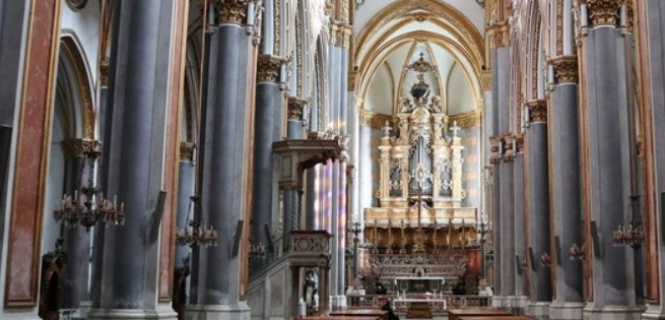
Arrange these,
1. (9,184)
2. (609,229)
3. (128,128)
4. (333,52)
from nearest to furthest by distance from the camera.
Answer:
(9,184) → (128,128) → (609,229) → (333,52)

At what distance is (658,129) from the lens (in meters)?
11.3

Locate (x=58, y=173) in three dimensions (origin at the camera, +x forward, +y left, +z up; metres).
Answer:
(26.06, 7.92, -0.37)

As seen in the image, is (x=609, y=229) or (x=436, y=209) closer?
(x=609, y=229)

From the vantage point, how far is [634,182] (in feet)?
51.9

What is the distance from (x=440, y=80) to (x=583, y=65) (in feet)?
111

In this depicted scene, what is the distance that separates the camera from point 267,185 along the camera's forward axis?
21.1 meters

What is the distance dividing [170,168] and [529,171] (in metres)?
14.8

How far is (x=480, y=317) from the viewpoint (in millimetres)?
20825

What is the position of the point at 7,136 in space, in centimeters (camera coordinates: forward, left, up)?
(762, 274, 20)

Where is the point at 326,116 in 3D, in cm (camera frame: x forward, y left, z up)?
(3249, 20, 163)

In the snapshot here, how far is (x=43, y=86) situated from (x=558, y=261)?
14340mm

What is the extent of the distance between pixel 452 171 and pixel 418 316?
51.6ft

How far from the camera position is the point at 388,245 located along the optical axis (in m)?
43.8

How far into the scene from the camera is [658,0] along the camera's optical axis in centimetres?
1151

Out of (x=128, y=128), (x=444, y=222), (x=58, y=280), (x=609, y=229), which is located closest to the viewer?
(x=128, y=128)

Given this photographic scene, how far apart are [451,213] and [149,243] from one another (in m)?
34.8

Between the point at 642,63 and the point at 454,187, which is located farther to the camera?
the point at 454,187

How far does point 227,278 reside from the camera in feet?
49.8

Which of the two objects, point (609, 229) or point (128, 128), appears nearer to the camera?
point (128, 128)

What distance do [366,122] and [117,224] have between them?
38.2 meters

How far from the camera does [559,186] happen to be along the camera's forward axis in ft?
64.5

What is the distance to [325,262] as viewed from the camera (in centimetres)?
2032
